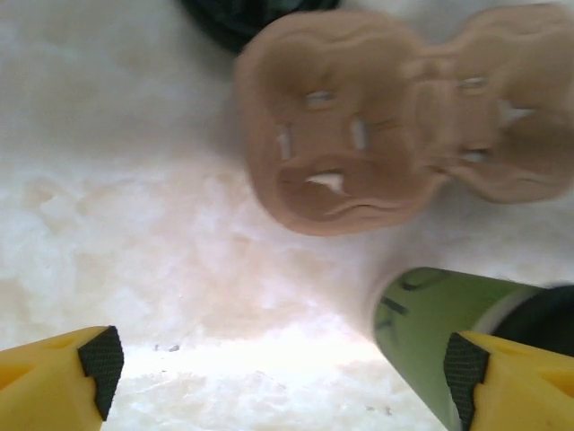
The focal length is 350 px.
(1) Which one, the mint-green cup at <429, 304> or the black lid at <231, 21>, is not the rightmost of the two?
Solution: the black lid
(2) Sweeping your gaze from the left side of the picture, which of the mint-green cup at <429, 304> or the black lid at <231, 21> would you notice later?
Solution: the mint-green cup
(3) If a waterline drawn on the image rose steadily from its bottom edge, which of the black lid at <231, 21> or the mint-green cup at <429, 304> would it reach last?
Solution: the black lid
